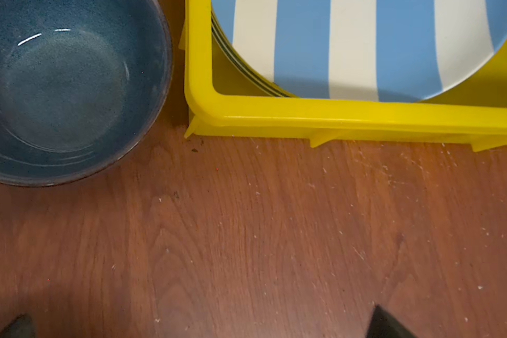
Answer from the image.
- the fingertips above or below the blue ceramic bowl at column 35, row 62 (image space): Below
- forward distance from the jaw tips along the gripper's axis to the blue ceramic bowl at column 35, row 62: 0.187 meters
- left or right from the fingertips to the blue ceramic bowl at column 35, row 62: Left
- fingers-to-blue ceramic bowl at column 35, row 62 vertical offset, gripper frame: 0.014 meters up
